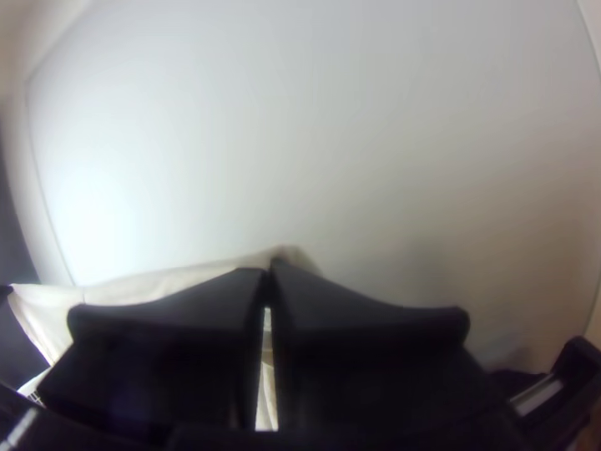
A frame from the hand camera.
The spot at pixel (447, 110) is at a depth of 435 mm.
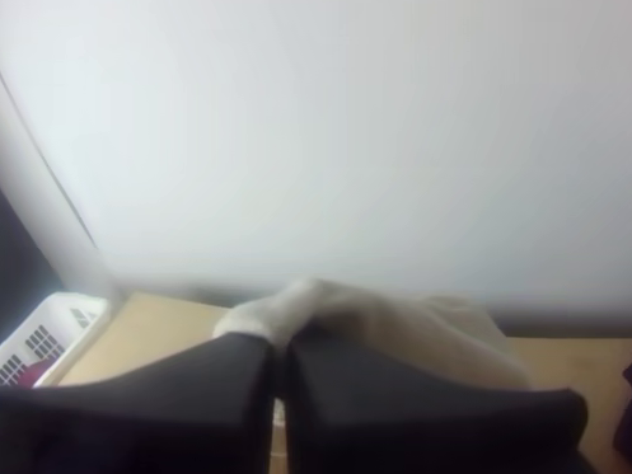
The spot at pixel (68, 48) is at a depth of 757 mm.
